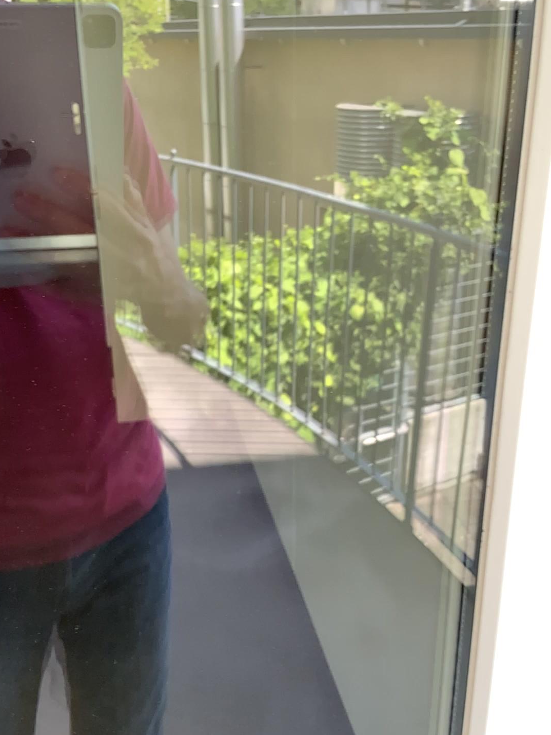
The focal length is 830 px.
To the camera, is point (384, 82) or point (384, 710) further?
point (384, 710)

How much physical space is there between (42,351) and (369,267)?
2.52 ft

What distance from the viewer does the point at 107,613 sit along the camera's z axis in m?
1.14

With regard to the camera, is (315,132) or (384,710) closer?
(384,710)

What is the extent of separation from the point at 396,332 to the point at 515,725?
1.00 meters

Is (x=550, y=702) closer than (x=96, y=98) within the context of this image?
Yes

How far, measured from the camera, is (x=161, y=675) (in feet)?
6.77

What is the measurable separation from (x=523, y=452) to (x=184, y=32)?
3107mm

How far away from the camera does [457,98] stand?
108cm

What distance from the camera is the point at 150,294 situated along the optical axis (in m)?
0.90

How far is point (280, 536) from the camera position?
2.40m

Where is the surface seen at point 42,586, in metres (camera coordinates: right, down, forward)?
(-0.30, 0.28, 1.07)

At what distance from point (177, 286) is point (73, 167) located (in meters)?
0.24

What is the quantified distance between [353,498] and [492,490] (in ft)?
4.50

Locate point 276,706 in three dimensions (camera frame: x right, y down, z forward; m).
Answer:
(0.00, 0.84, 2.06)

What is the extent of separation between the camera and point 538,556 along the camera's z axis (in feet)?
1.40

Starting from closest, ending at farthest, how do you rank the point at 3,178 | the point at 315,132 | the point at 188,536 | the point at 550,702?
the point at 550,702, the point at 3,178, the point at 315,132, the point at 188,536

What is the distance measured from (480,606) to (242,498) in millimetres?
2561

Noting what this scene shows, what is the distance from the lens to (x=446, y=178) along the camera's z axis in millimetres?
1073

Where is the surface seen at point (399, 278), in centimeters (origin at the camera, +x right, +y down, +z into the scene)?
(21, -15, 139)

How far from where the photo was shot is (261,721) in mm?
2016

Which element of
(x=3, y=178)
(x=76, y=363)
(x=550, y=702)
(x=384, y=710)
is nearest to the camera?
(x=550, y=702)

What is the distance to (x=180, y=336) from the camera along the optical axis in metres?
1.01
